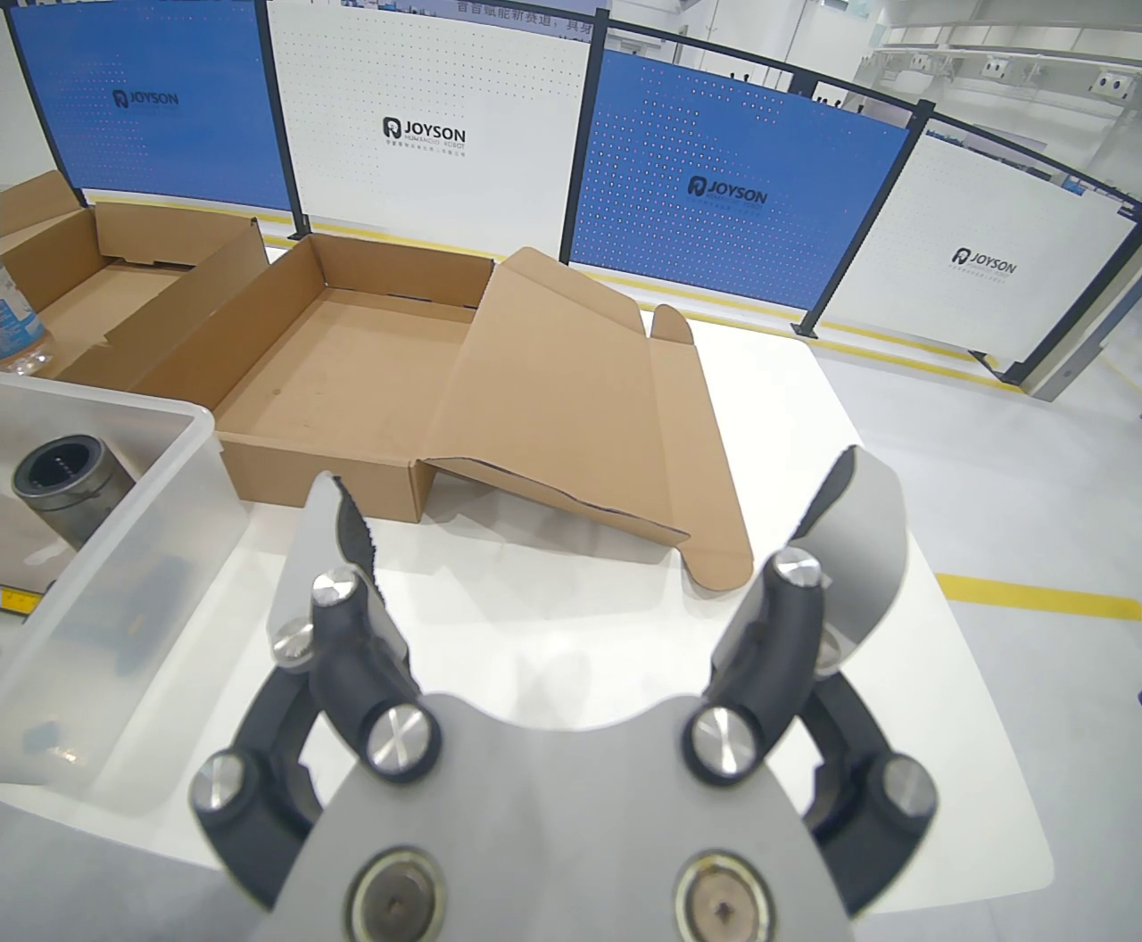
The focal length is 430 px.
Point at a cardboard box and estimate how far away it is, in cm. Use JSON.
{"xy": [359, 361], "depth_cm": 42.7}
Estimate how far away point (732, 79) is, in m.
1.722
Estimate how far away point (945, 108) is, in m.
2.195
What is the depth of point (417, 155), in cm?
204.9
